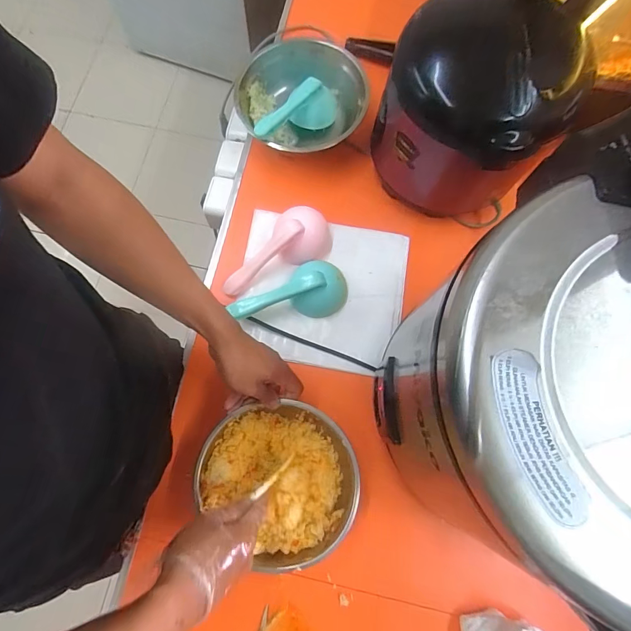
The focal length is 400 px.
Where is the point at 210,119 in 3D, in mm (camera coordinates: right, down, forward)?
(-453, -847, 1685)

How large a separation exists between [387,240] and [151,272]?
0.419 metres

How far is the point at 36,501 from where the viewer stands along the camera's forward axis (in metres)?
0.265

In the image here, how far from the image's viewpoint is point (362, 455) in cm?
62.9

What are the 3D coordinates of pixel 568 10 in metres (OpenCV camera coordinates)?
(0.336, -0.406, 0.552)

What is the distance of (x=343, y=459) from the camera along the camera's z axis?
1.965 ft

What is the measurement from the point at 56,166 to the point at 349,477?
1.738 feet

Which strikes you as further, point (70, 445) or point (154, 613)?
point (154, 613)

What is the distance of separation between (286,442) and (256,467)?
56 millimetres

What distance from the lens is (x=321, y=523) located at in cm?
56.4

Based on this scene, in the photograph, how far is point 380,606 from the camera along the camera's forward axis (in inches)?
22.31

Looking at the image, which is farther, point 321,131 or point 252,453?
point 321,131

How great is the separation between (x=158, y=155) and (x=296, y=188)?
4.230ft

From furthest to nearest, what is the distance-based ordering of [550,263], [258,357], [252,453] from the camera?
[252,453] > [258,357] > [550,263]

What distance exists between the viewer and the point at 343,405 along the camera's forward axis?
641 millimetres

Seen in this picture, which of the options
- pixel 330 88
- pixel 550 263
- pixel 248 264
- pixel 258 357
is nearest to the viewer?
pixel 550 263

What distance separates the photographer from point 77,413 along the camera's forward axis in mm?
291

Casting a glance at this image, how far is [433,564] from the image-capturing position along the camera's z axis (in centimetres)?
58.7

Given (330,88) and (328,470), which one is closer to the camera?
(328,470)

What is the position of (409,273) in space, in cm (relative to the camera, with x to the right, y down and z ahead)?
(18.5, -8.2, 79.7)

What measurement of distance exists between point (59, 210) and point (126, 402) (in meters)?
0.202

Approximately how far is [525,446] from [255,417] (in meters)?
0.383

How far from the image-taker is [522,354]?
0.972ft
